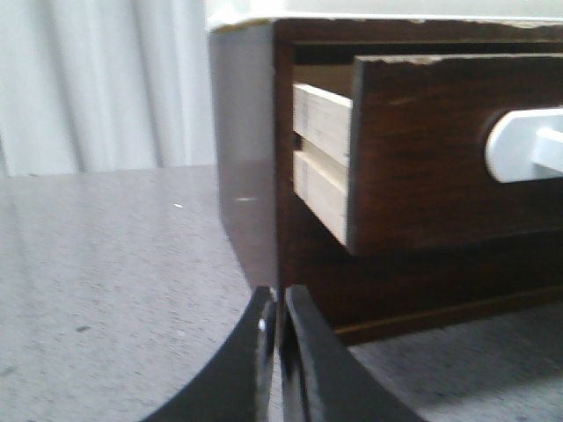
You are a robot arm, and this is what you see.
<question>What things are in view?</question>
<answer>Cabinet, open drawer, handle, gripper fingers, speckled surface, pale backdrop.</answer>
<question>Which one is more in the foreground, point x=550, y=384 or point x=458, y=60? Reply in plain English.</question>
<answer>Of the two, point x=550, y=384 and point x=458, y=60, the one nearest the camera is point x=458, y=60.</answer>
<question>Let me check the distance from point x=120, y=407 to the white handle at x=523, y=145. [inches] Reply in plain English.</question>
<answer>Measured point to point, point x=120, y=407 and the white handle at x=523, y=145 are 10 in apart.</answer>
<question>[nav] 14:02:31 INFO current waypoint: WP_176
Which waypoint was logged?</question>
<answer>WP_176</answer>
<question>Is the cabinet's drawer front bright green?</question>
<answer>No, it's dark brown.</answer>
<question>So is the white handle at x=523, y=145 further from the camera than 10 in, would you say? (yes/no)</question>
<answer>No</answer>
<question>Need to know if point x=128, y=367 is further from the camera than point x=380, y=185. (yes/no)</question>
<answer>Yes</answer>
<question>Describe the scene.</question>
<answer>A dark brown wooden cabinet with a pale top stands on a speckled grey surface, with its drawer pulled open. The drawer has light wooden sides and a white handle on its front. Dark gripper fingers show at the bottom, and a pale, curtain-like backdrop is behind.</answer>
